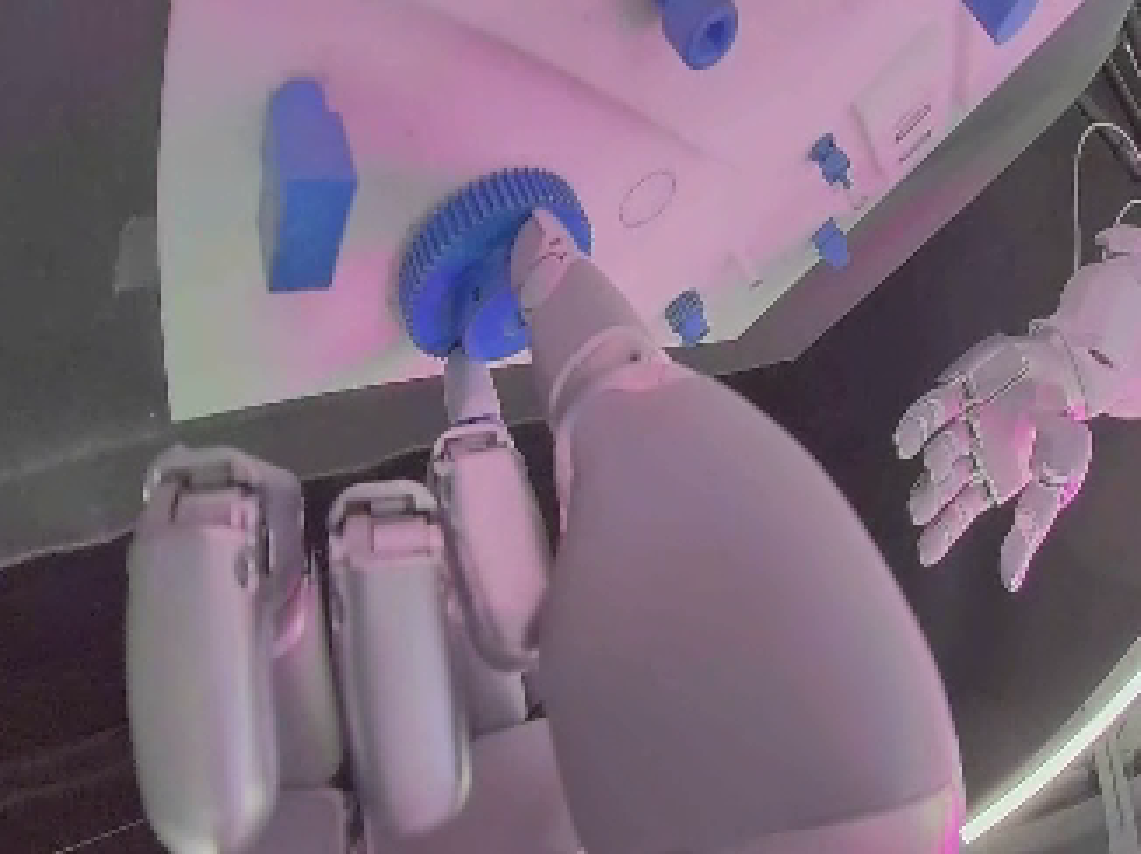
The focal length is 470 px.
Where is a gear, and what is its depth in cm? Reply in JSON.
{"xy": [484, 264], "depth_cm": 11.8}
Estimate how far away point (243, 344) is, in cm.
10.4
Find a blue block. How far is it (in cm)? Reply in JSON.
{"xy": [306, 176], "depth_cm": 5.7}
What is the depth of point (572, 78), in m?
0.10
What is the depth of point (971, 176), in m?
0.42
